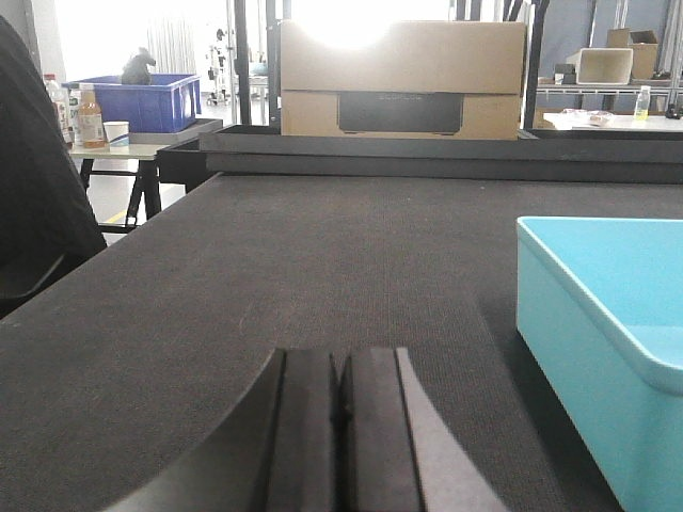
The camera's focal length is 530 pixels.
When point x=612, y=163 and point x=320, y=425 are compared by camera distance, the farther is point x=612, y=163.
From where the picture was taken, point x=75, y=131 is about 146.5 cm away.
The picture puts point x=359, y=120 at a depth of 99.8 cm.
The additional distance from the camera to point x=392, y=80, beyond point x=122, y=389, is 59.6 cm.
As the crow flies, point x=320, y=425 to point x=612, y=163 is 104.7 cm.
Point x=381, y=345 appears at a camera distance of 43.5 cm.
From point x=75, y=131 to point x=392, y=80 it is 95.0 cm.
